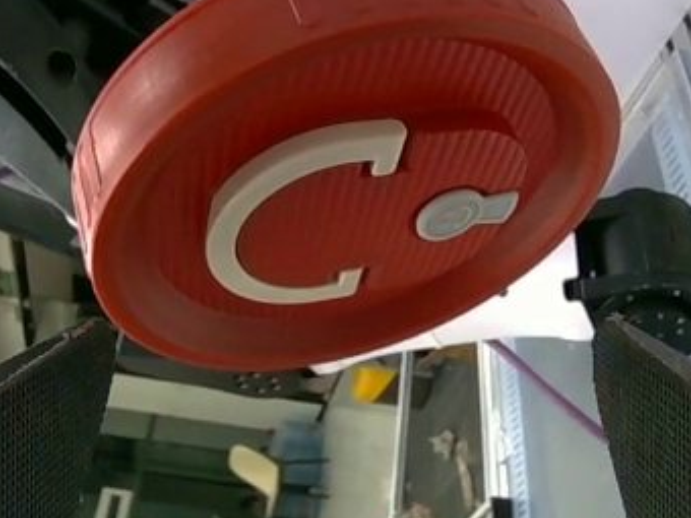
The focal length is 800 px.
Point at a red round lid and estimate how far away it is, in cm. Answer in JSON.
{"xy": [362, 137], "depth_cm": 14.9}
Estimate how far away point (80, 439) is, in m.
0.129
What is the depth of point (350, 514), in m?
4.347
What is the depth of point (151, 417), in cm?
465.0
